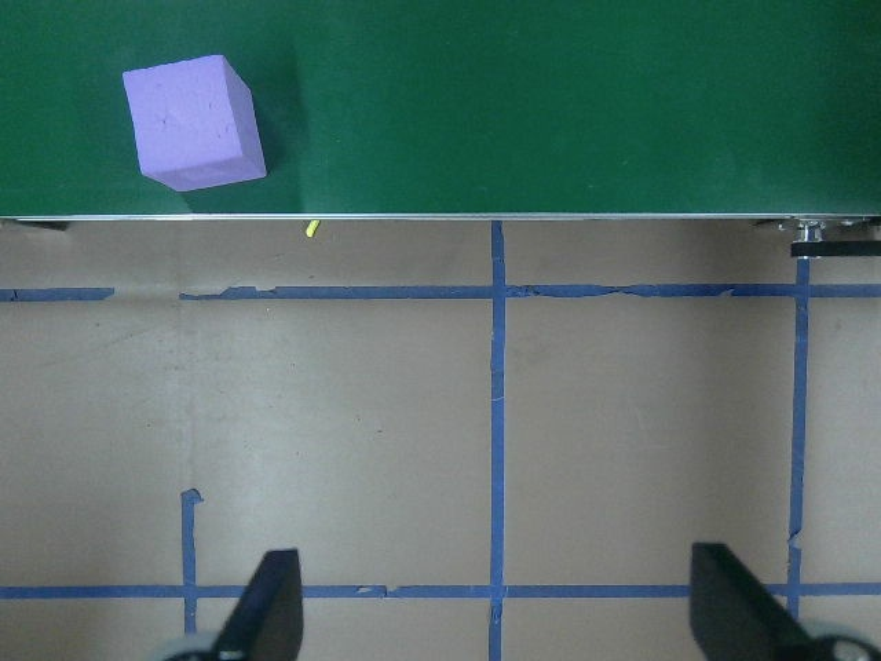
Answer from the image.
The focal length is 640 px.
Seen from the camera, the purple block lies at a depth of 36.8 cm.
The span of the purple block from edge to edge is 7.2 cm.
